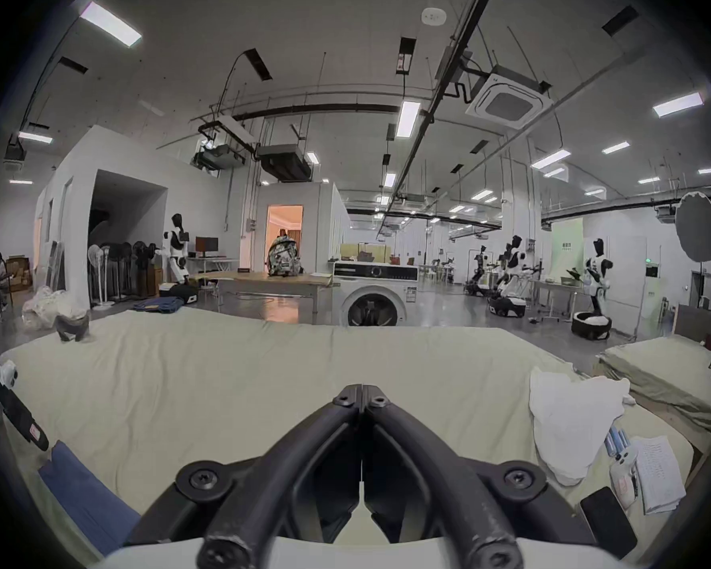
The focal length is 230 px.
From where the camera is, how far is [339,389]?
0.502 metres

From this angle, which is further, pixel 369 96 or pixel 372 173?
pixel 372 173

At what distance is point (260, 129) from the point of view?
499.0 cm

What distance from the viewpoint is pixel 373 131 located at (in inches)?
252.39

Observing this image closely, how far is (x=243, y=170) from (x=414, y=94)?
489.5 centimetres

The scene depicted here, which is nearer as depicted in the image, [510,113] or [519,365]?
[519,365]

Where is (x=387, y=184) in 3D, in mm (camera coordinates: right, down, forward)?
(1096, -3440, 7263)

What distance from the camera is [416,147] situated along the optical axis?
4.669m

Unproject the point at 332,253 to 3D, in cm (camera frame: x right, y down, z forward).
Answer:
(-71.2, -94.4, 690.7)

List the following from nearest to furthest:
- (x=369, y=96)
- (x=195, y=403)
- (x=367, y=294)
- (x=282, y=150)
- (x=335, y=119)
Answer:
(x=195, y=403) → (x=367, y=294) → (x=369, y=96) → (x=282, y=150) → (x=335, y=119)

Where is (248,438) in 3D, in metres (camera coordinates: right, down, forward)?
(-0.191, 0.271, 0.312)

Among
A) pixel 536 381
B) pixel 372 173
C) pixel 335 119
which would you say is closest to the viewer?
pixel 536 381

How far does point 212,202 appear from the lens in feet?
17.129

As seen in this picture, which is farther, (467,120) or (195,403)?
(467,120)

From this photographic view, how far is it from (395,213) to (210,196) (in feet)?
19.384

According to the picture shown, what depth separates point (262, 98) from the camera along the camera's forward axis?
404.6cm

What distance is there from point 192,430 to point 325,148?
8.621m

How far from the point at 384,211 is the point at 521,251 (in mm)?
4931

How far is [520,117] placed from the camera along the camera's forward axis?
2.207 m

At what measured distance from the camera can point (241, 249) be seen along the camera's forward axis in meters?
5.814

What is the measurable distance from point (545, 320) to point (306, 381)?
15.564 ft

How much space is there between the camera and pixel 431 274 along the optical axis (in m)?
7.256

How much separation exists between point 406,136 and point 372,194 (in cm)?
420.7
